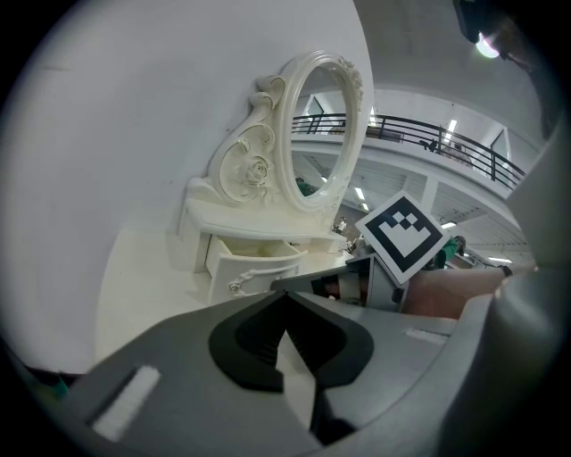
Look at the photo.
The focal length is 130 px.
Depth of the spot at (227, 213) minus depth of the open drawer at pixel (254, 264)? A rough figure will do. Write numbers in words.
Nine centimetres.
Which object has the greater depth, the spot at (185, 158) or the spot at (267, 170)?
The spot at (267, 170).
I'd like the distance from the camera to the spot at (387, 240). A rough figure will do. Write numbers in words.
Nine centimetres.
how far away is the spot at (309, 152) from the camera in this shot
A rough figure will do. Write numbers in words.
Three hundred fifty-four centimetres.
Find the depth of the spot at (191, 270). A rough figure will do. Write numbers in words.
Eighteen centimetres.
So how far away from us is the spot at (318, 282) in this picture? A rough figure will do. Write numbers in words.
Thirteen centimetres.
